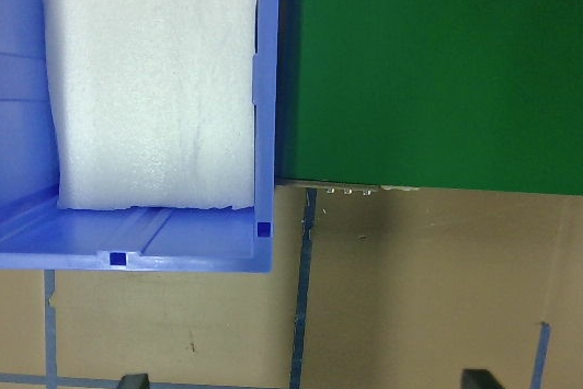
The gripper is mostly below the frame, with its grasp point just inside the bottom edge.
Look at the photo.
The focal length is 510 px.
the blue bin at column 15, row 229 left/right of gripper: Left.
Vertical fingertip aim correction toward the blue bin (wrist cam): Up.
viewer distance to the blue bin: 0.369 m.
